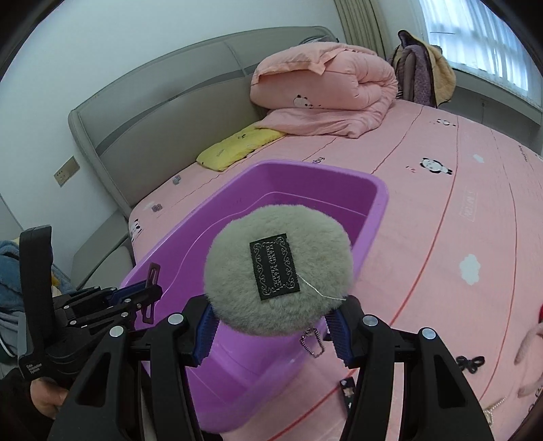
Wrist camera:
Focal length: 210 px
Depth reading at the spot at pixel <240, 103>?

98.0 cm

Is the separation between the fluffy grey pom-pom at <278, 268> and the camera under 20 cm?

Yes

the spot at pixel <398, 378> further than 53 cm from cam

No

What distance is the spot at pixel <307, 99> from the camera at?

78.3 cm

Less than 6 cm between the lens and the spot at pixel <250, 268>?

No

